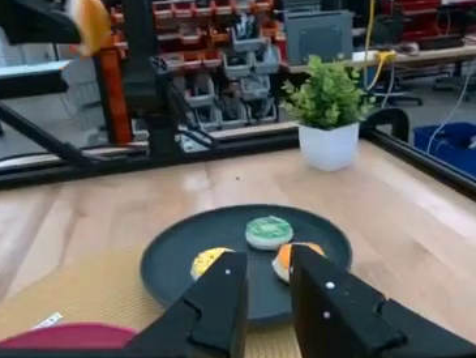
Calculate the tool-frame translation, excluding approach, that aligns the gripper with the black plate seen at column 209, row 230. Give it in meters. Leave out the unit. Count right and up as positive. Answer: (-0.031, -0.147)
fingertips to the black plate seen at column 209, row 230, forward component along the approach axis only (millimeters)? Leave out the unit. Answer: 317
